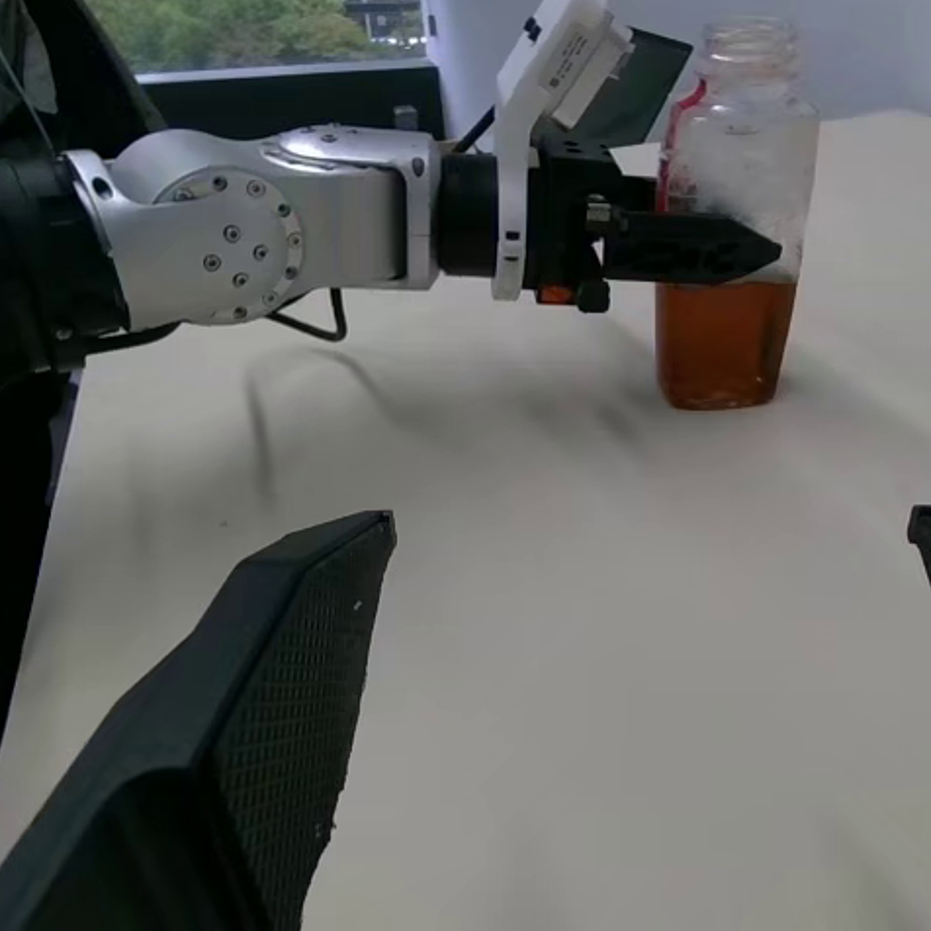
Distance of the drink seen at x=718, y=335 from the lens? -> That's 34.0 centimeters.
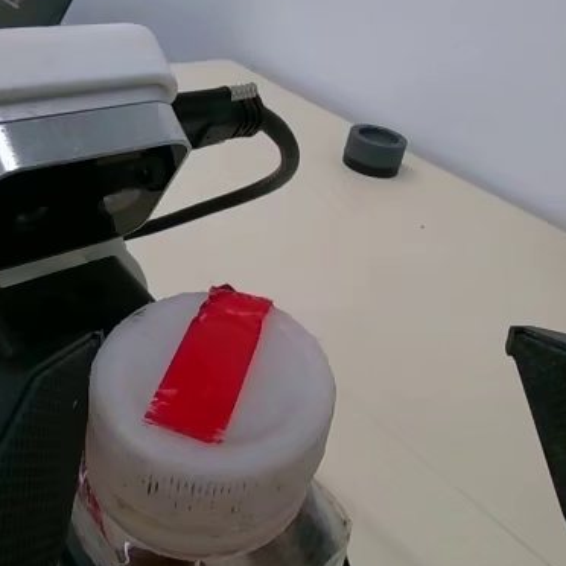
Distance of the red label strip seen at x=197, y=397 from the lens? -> That's 9.6 centimeters.
